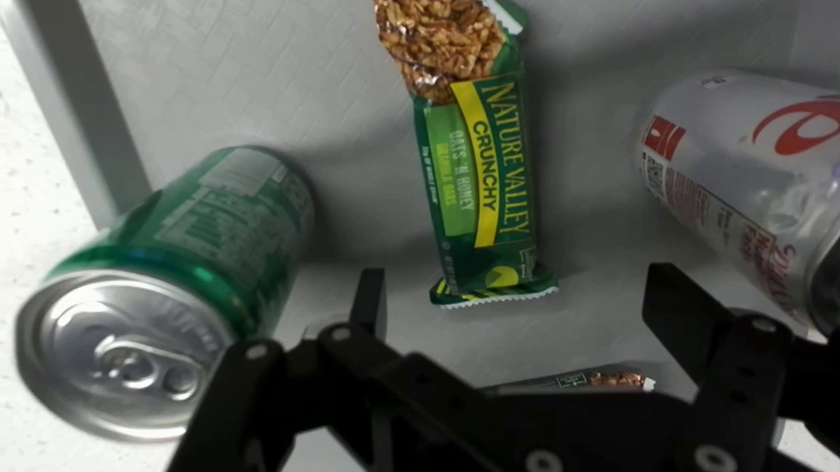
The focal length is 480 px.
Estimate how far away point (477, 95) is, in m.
0.170
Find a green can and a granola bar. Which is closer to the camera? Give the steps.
Green can: at (178, 288), depth ≈ 11.1 cm
Granola bar: at (480, 170), depth ≈ 18.3 cm
Comparison: 11.1 < 18.3
Answer: green can
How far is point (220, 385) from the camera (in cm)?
9.5
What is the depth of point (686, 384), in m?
0.257
